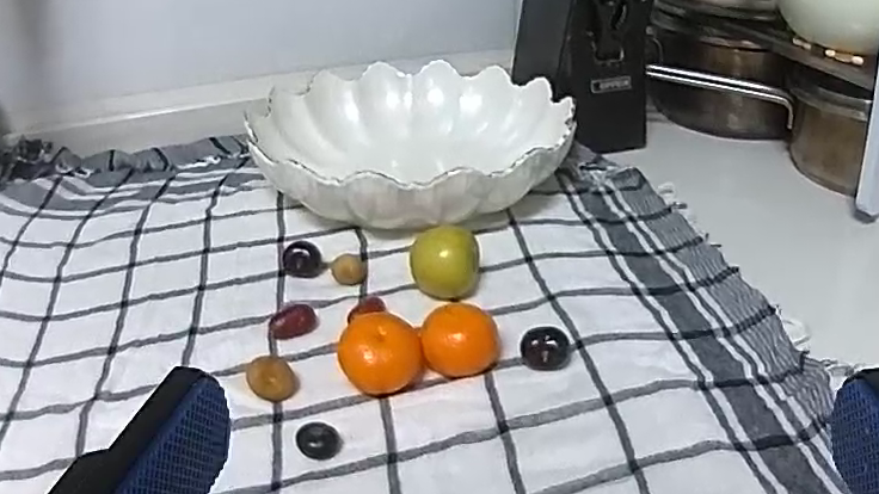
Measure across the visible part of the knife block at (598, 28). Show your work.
Actual size ≈ 13.0 cm
Endpoints: (519, 19), (645, 34)
Size in pixels = √((645 − 519)² + (34 − 19)²) = 127 px
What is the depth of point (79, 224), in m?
0.56
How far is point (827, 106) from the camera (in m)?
0.62
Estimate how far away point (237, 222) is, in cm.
57.2
